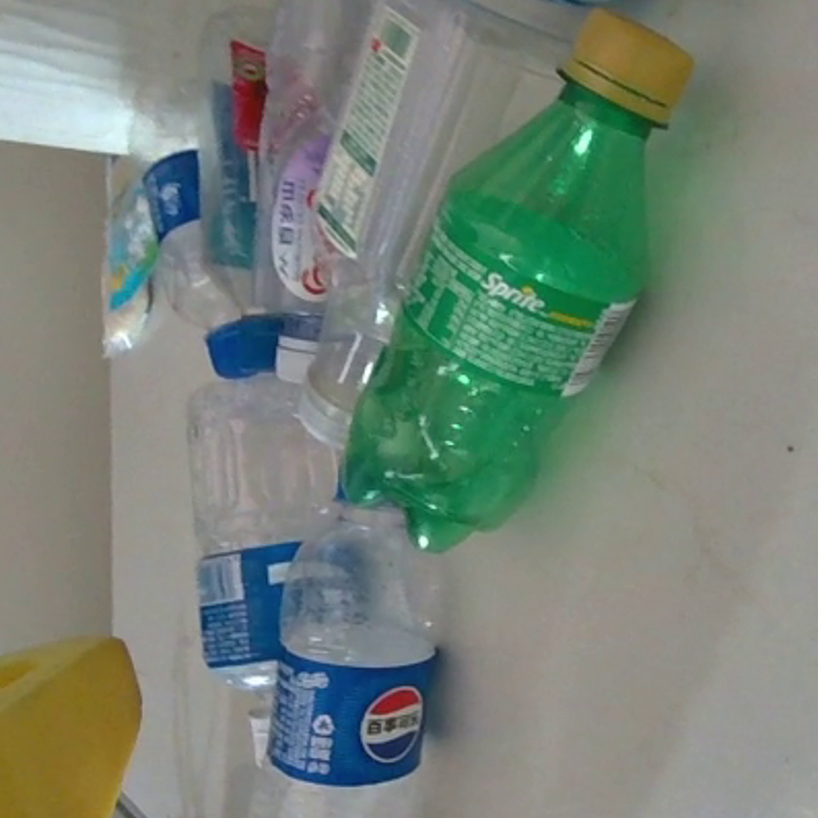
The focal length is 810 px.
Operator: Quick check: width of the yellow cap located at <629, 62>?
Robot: About 0.7 in, judging by the image.
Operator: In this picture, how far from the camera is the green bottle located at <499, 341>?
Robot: 8.2 in from the camera.
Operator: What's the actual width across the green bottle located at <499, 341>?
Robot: Probably around 2.2 in.
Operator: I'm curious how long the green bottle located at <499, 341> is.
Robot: around 6.1 in
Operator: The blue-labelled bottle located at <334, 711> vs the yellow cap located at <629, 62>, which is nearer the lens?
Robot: The yellow cap, by the look of it.
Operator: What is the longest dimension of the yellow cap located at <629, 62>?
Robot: 1.1 in.
